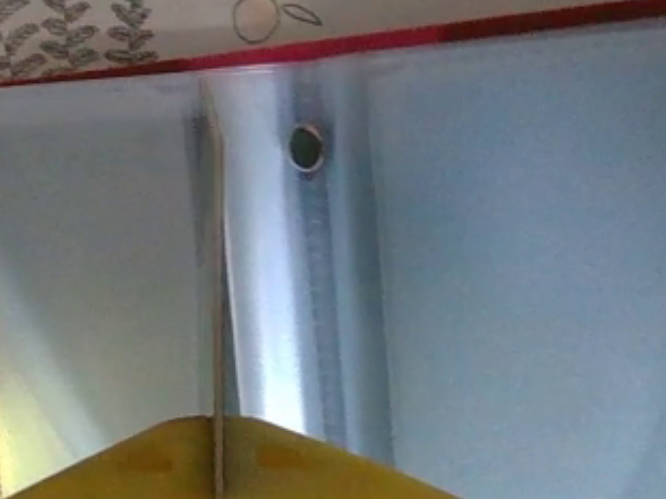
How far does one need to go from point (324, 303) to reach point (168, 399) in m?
0.036

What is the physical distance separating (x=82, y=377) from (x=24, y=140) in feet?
0.145

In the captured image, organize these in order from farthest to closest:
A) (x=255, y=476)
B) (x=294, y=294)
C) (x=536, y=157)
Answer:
(x=294, y=294) → (x=536, y=157) → (x=255, y=476)

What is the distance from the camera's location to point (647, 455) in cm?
10.0

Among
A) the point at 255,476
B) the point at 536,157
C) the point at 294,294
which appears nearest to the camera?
the point at 255,476

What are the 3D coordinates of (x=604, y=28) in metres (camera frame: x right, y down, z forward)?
(0.030, -0.025, 0.095)

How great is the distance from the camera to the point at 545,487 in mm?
107

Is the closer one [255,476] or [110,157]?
[255,476]

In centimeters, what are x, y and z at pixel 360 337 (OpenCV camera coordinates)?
(0.3, 1.2, 11.7)

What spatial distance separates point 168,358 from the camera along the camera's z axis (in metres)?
0.136

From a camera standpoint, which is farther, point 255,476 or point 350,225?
point 350,225

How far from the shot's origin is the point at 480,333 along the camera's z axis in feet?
0.353

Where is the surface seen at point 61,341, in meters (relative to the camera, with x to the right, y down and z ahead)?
(-0.049, 0.017, 0.149)

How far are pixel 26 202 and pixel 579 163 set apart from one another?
0.097 meters

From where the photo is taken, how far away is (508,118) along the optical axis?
0.330 ft

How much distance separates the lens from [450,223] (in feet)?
0.351

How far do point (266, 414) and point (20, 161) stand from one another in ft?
0.211

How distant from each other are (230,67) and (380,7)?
0.081ft

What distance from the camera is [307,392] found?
12.4cm

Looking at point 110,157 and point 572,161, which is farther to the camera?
point 110,157

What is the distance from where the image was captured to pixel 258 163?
0.395ft

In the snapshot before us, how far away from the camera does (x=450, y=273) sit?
108 mm

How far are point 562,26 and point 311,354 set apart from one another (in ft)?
0.181
